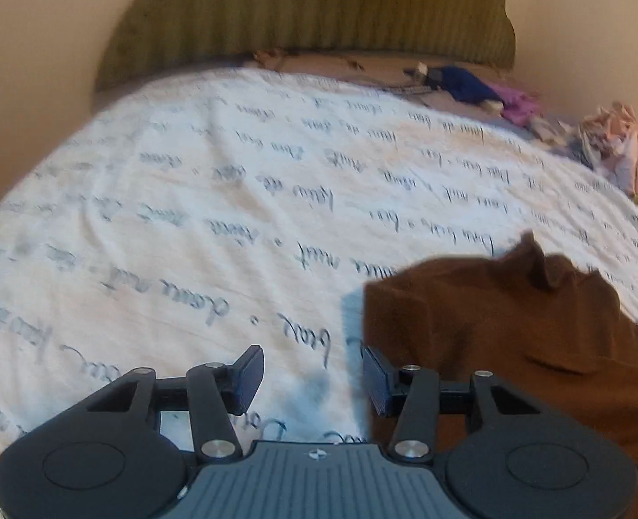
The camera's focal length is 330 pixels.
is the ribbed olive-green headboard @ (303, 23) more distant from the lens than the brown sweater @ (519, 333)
Yes.
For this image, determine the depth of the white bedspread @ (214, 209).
0.260 meters.
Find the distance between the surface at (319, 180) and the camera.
0.308 meters.
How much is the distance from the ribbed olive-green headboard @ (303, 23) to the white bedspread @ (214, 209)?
0.824 meters.
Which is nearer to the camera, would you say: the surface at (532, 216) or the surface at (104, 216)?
The surface at (104, 216).
